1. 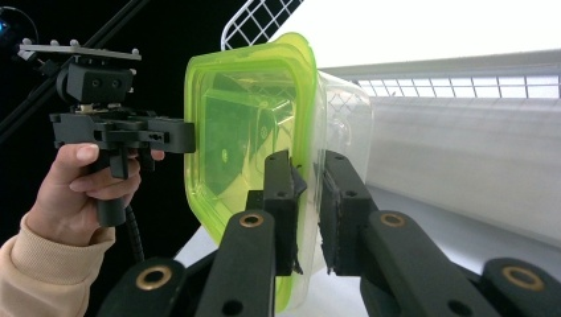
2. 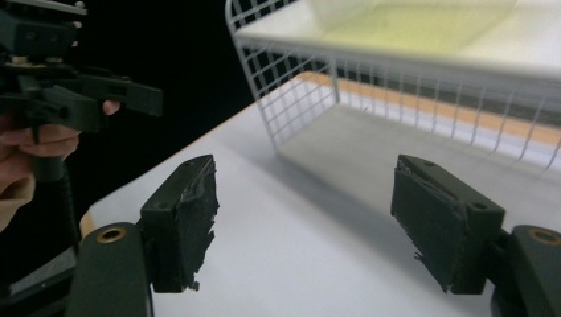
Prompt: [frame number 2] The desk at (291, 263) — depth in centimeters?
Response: Roughly 32.9 centimeters.

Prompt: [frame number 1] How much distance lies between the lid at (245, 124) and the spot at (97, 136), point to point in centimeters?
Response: Roughly 12.8 centimeters.

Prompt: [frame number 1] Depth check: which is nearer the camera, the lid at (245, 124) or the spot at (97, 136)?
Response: The lid at (245, 124).

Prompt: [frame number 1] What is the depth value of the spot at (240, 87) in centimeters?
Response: Roughly 18.6 centimeters.

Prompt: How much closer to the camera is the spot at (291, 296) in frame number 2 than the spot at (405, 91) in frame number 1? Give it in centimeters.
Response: 13.3 centimeters.

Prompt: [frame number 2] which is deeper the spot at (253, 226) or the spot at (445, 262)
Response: The spot at (253, 226).

